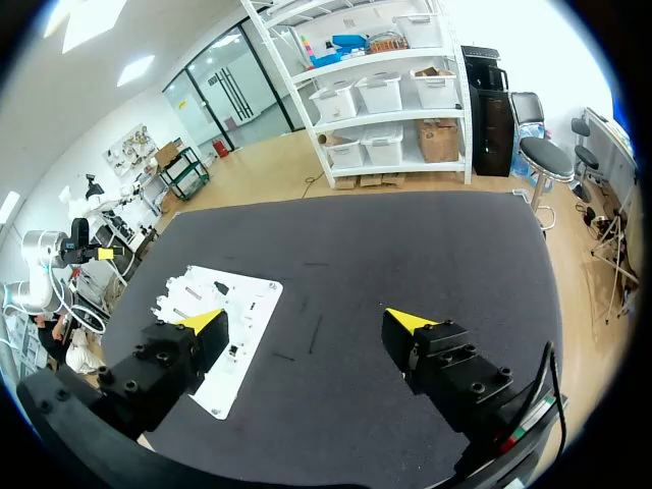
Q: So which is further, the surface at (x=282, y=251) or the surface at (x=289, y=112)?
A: surface at (x=289, y=112)
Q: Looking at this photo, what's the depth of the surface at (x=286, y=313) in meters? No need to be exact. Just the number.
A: 0.32
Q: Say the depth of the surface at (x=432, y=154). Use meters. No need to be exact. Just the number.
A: 1.20
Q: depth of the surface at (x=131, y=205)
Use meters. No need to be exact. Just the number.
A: 2.68
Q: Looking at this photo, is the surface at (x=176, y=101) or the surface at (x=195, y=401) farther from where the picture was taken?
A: surface at (x=176, y=101)
